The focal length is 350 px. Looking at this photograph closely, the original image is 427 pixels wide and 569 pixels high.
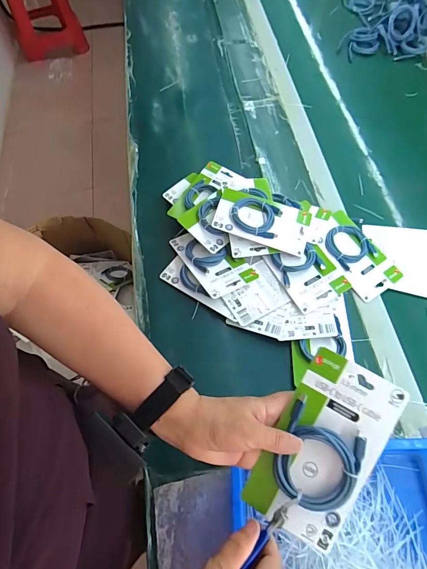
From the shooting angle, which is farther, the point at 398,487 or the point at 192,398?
the point at 398,487

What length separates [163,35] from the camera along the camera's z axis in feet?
3.518

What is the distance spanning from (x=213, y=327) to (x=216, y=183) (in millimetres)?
325

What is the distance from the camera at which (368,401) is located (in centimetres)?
35.8

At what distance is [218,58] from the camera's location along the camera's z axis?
101.0cm

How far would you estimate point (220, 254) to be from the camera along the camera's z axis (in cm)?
66.3

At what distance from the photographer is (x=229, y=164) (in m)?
0.817

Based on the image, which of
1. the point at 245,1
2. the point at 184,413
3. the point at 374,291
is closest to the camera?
the point at 184,413

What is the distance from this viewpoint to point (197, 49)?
104.5 cm

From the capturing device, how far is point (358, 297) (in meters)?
0.644

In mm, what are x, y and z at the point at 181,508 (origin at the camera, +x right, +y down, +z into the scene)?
(-46, 318, 502)

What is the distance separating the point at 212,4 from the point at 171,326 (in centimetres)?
107.5

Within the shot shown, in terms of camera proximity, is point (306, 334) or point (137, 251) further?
point (137, 251)

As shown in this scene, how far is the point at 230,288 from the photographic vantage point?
63.2cm

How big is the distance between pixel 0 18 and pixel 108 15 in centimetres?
62.1

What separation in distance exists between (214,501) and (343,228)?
52.2 centimetres

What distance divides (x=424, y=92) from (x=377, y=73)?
140 mm

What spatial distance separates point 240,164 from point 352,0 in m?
0.754

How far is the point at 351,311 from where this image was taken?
632 mm

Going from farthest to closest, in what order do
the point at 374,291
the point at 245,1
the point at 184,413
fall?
the point at 245,1 > the point at 374,291 > the point at 184,413

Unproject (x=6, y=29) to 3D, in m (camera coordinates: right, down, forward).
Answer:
(-1.190, -1.462, 2.029)

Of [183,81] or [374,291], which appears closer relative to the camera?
[374,291]

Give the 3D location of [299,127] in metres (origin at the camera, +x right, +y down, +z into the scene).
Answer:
(0.216, -0.392, 0.886)
